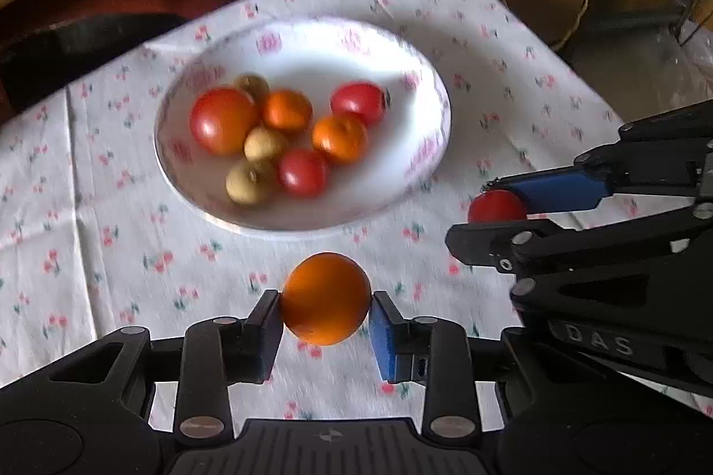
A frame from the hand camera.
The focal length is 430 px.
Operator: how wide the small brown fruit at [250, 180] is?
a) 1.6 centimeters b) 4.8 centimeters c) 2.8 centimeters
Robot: c) 2.8 centimeters
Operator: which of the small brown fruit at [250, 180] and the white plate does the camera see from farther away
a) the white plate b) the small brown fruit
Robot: a) the white plate
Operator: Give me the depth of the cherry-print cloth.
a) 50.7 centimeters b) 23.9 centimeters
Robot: b) 23.9 centimeters
